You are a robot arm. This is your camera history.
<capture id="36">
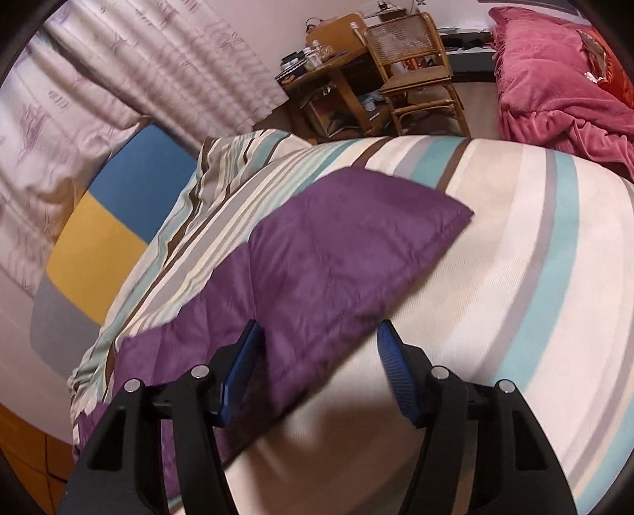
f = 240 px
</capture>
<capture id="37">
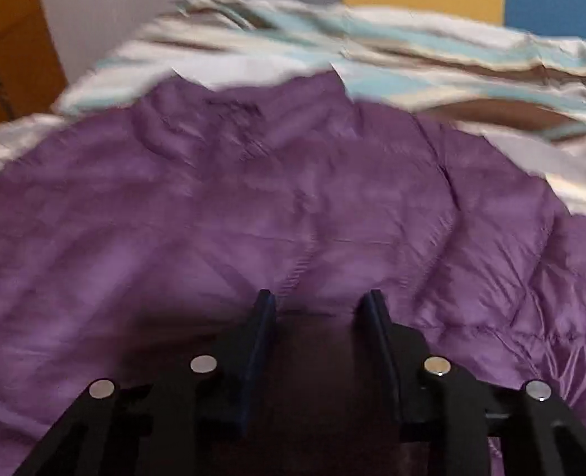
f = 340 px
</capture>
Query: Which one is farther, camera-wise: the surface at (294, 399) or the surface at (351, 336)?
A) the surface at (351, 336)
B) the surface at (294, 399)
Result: A
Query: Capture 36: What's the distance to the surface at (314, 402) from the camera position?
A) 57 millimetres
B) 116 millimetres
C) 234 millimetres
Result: B
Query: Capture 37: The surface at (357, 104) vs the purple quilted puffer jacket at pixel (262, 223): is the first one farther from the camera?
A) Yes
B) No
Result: A
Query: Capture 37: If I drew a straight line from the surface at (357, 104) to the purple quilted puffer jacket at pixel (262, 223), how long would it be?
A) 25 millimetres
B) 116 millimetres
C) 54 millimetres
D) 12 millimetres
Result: B
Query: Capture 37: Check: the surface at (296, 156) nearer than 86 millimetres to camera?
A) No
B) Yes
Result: A
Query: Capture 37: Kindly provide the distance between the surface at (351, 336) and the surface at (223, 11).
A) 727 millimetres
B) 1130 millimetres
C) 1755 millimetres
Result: A
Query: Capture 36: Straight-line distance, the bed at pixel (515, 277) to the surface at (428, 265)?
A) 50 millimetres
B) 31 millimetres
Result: A
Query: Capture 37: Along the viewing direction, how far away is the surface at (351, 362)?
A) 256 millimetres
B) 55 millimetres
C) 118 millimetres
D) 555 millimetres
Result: C
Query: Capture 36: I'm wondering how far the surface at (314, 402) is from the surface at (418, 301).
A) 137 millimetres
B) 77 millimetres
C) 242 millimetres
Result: B
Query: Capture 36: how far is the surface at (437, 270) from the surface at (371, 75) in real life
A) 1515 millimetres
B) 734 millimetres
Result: A
